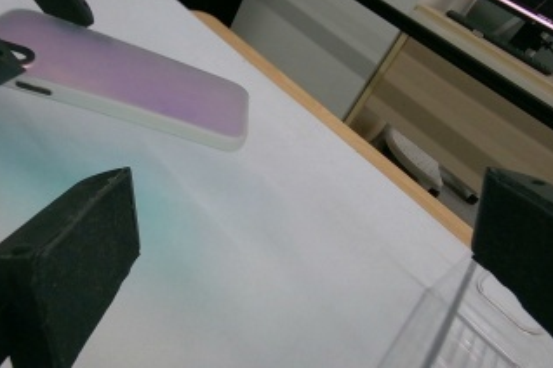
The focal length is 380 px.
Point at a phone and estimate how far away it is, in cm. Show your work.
Position in the image: (93, 72)
Edges: (12, 45), (246, 123)
Size in pixels = √((246 - 12)² + (123 - 45)²) = 247 px
True size ≈ 12.3 cm
Depth = focal length × true size / size in pixels = 380 × 12.3 / 247 = 18.9 cm
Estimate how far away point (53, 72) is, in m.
0.182
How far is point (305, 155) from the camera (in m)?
0.405
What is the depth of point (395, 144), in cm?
192.4
